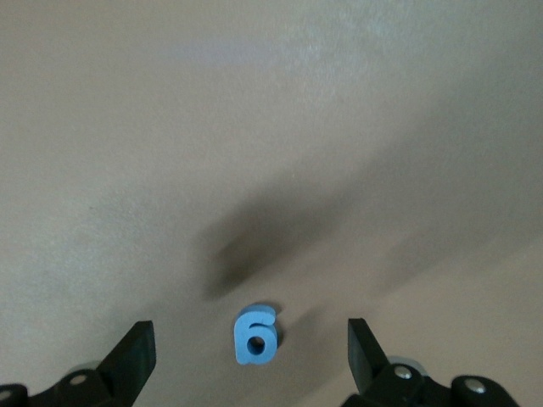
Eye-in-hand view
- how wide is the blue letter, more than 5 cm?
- Nope
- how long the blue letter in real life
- It's about 3.3 cm long.
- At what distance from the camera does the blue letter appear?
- 18.0 cm from the camera.
